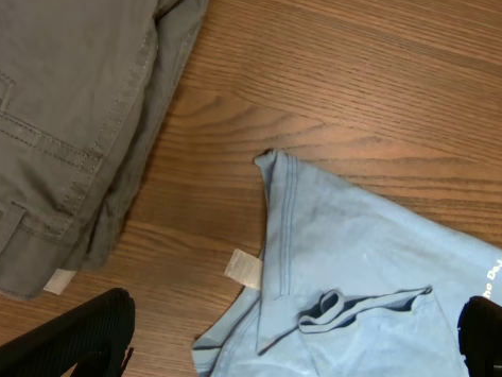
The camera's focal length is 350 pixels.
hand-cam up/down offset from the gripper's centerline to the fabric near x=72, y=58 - Up by 2.0 in
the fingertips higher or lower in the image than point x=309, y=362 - Higher
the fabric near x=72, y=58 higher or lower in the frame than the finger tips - Higher
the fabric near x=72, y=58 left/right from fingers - Left by 5.2 in
